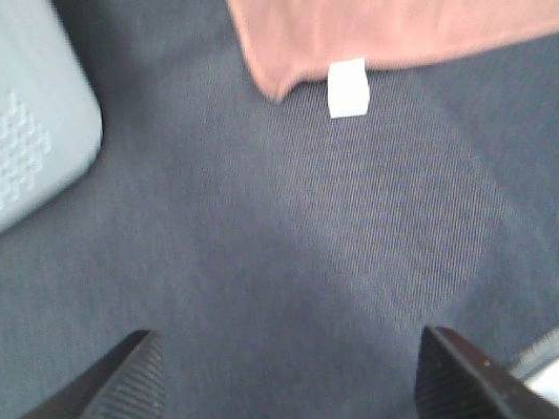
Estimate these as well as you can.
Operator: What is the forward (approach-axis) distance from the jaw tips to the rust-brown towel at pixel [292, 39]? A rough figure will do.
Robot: 30 centimetres.
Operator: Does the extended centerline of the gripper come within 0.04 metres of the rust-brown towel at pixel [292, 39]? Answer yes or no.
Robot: No.
